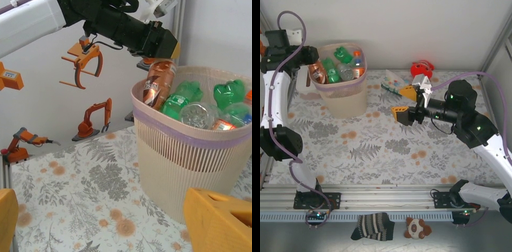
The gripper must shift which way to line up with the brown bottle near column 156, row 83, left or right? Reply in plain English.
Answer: With the gripper as reference, the brown bottle near column 156, row 83 sits to the right.
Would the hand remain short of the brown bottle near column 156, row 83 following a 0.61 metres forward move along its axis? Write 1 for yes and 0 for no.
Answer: 0
